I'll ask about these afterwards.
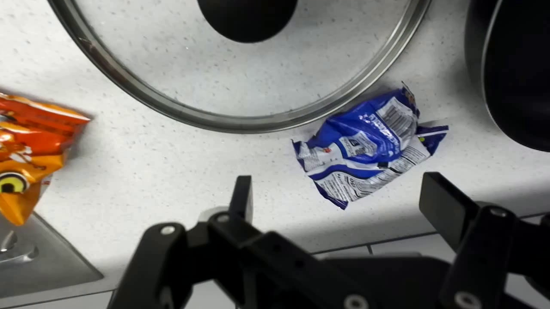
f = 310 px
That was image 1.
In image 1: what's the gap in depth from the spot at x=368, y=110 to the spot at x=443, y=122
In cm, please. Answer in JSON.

{"estimate_cm": 5.4}

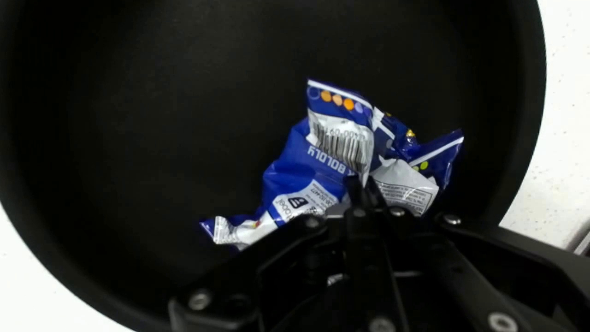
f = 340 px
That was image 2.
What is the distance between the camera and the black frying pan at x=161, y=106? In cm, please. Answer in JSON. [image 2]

{"estimate_cm": 20.4}

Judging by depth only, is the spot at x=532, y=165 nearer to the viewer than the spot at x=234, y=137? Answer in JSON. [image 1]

{"estimate": false}

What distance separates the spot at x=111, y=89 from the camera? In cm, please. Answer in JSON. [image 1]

{"estimate_cm": 27.9}

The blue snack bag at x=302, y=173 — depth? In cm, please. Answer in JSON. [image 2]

{"estimate_cm": 17.6}

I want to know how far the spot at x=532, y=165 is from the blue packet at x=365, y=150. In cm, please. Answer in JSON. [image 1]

{"estimate_cm": 25.7}

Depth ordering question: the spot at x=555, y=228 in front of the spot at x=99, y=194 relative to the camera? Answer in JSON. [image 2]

{"estimate": false}

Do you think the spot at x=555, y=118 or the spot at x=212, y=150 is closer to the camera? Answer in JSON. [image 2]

{"estimate": "spot at x=212, y=150"}

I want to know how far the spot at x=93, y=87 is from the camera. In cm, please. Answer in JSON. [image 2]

{"estimate_cm": 19.0}

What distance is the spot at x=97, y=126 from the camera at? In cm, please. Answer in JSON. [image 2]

{"estimate_cm": 19.8}

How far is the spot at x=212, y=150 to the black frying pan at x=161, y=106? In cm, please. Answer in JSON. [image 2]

{"estimate_cm": 4.1}

